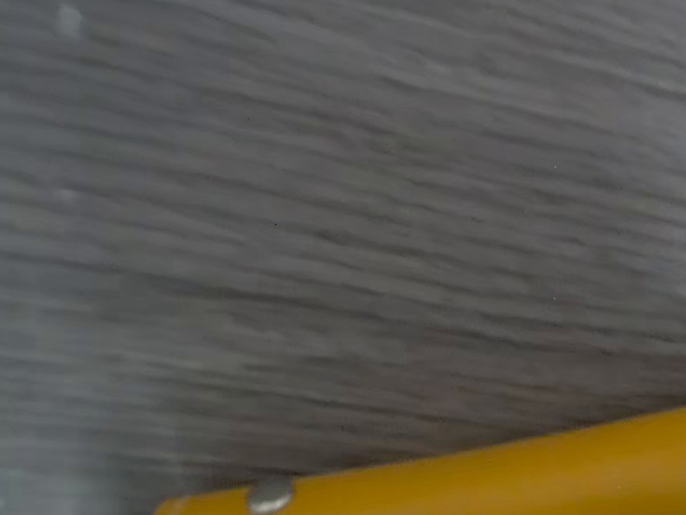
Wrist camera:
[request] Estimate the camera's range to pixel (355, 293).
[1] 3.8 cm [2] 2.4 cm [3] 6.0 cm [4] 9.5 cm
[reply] 4
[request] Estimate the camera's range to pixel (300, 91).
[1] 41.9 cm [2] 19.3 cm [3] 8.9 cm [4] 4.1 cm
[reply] 3
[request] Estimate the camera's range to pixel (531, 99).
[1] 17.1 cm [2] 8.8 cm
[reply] 2
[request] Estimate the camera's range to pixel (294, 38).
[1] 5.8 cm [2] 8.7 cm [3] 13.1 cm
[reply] 2
